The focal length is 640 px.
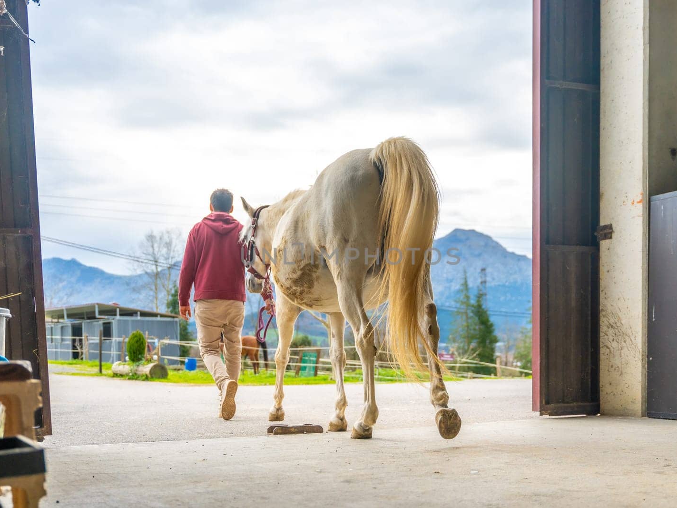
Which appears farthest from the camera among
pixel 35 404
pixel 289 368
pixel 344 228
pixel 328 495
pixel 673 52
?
pixel 289 368

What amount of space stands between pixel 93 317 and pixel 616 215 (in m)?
30.3

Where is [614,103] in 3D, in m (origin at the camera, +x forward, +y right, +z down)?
(5.66, 2.46, -1.34)

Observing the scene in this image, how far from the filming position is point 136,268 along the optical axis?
139 feet

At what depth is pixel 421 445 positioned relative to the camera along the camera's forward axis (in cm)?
376

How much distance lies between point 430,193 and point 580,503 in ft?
6.99

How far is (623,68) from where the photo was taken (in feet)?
18.2

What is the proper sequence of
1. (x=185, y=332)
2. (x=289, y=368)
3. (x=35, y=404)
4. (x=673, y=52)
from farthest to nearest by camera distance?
1. (x=185, y=332)
2. (x=289, y=368)
3. (x=673, y=52)
4. (x=35, y=404)

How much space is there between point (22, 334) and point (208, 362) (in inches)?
66.4

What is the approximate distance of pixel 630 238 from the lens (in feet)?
17.9

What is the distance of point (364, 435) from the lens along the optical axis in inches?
161

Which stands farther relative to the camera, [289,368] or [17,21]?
[289,368]

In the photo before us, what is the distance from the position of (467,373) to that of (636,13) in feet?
45.6

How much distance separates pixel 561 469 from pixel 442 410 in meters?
0.83

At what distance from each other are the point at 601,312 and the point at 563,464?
305 centimetres

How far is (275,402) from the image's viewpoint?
5584mm

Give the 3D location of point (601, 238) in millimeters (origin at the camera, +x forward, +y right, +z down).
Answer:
(5705, 2363, -141)

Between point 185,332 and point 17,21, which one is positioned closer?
point 17,21

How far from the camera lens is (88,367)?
21292 millimetres

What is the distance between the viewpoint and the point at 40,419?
4424 mm

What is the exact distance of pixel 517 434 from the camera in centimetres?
420

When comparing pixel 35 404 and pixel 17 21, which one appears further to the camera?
pixel 17 21

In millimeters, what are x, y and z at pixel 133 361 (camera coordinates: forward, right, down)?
(15158, -4822, 2524)
